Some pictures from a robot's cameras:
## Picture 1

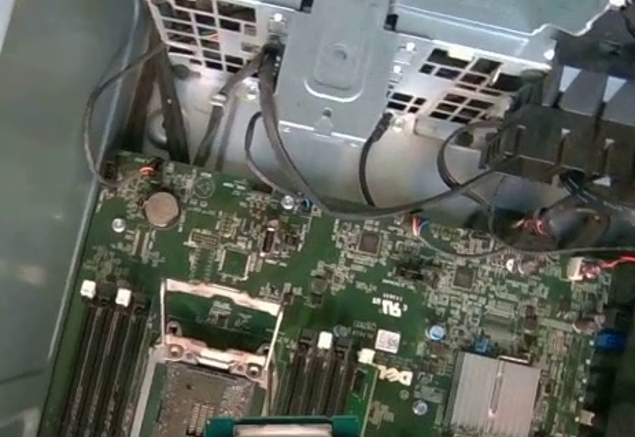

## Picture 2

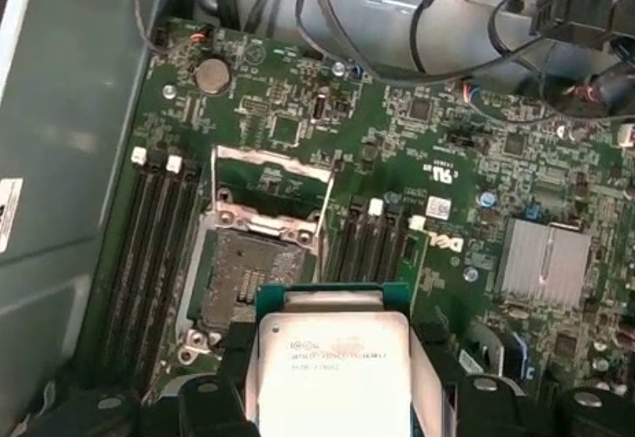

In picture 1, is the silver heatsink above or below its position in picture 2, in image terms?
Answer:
Below
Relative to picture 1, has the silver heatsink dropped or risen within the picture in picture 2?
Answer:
Risen
